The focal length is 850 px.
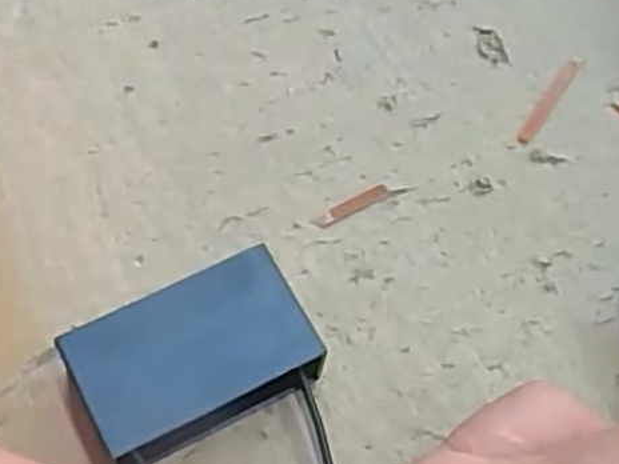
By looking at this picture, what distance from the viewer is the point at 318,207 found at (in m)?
0.207

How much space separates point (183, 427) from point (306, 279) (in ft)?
0.168

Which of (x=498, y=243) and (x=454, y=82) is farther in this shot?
(x=454, y=82)

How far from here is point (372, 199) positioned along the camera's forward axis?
209mm

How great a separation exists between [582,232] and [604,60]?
0.056 m

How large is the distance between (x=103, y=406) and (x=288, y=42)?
116 mm

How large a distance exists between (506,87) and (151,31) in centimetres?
9.7

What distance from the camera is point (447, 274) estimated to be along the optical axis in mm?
202

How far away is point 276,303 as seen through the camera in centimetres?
17.4

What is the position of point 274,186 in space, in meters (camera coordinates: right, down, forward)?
(-0.009, -0.011, 0.209)

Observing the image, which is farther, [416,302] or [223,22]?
[223,22]

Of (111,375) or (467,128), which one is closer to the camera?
(111,375)

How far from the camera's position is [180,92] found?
22.1cm

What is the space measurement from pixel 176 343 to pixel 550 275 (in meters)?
0.092

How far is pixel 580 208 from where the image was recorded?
21.3 cm

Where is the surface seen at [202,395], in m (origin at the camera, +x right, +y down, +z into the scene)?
(-0.021, 0.032, 0.164)

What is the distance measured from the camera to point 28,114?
21.4 centimetres

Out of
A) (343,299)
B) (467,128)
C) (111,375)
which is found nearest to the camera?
(111,375)

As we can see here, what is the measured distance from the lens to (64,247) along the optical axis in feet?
0.641

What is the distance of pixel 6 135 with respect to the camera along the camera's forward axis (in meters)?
0.210

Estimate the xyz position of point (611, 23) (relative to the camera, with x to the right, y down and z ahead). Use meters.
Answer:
(0.085, -0.059, 0.244)

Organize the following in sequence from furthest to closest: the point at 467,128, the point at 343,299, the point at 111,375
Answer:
1. the point at 467,128
2. the point at 343,299
3. the point at 111,375

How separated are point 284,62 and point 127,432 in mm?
112
